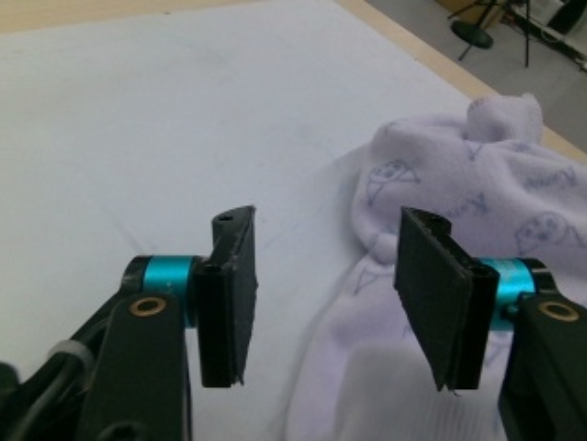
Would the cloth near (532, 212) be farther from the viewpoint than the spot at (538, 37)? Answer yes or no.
No
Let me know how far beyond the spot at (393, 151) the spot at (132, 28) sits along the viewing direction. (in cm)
6.5 centimeters
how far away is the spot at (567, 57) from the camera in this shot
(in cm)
267.7 centimeters
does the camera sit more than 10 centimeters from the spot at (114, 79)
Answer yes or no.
Yes
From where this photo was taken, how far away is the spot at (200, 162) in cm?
21.8 centimeters
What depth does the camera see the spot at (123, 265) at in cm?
16.7 centimeters
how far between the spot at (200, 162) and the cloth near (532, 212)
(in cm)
16.8 centimeters
